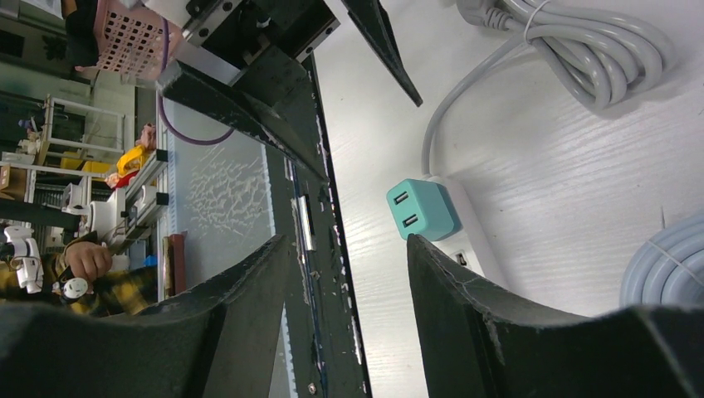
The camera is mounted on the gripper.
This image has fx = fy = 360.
- Would shoving the white power strip leftward bring it closer to the middle of the picture?
= yes
- Is the gripper's right side, from the camera's view, the side facing the white power strip?
= yes
- If this photo were flipped vertically, would the teal plug appear on the right or left side of the gripper?
= right
